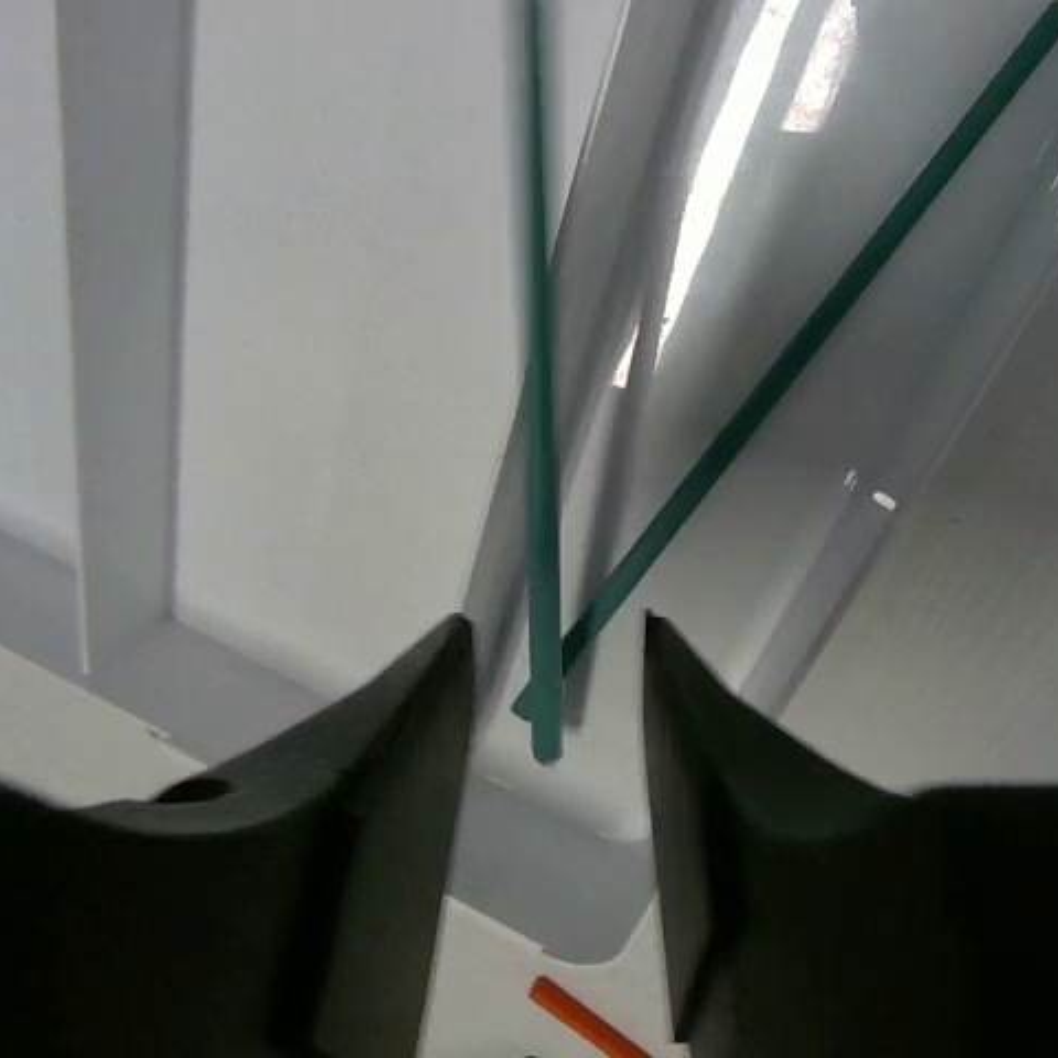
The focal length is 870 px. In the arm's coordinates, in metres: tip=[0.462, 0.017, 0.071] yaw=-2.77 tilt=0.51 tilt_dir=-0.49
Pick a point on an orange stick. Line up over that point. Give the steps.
Orange stick: at (547, 992)
Where the gripper would land: (655, 501)
Offset right in the image ≈ -0.031 m
Offset up in the image ≈ -0.198 m
Image right, in the arm's axes = (cos(yaw), sin(yaw)) = (cos(-2.77), sin(-2.77)) = (-0.932, -0.363)
Image up, in the arm's axes = (-sin(yaw), cos(yaw)) = (0.363, -0.932)
Move = offset right × image right + offset up × image up = -0.031 × (-0.932, -0.363) + (-0.198) × (0.363, -0.932) = (-0.043, 0.196) m
Goal = tip + move = (0.462, 0.017) + (-0.043, 0.196) = (0.419, 0.213) m
Distance to move = √((-0.043)² + 0.196²) = 0.201 m
Lined up before moving (within 0.02 m)? 0.201 ≥ 0.02, so no
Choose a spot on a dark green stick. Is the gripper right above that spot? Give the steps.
Dark green stick: at (1039, 42)
Where the gripper would land: (655, 501)
Offset right in the image ≈ 0.059 m
Offset up in the image ≈ 0.092 m
Image right, in the arm's axes = (cos(yaw), sin(yaw)) = (cos(-2.77), sin(-2.77)) = (-0.932, -0.363)
Image up, in the arm's axes = (-sin(yaw), cos(yaw)) = (0.363, -0.932)
Move = offset right × image right + offset up × image up = 0.059 × (-0.932, -0.363) + 0.092 × (0.363, -0.932) = (-0.022, -0.107) m
Goal = tip + move = (0.462, 0.017) + (-0.022, -0.107) = (0.440, -0.090) m
Distance to move = √((-0.022)² + (-0.107)²) = 0.109 m
Lined up (within 0.02 m)? 0.109 ≥ 0.02, so no
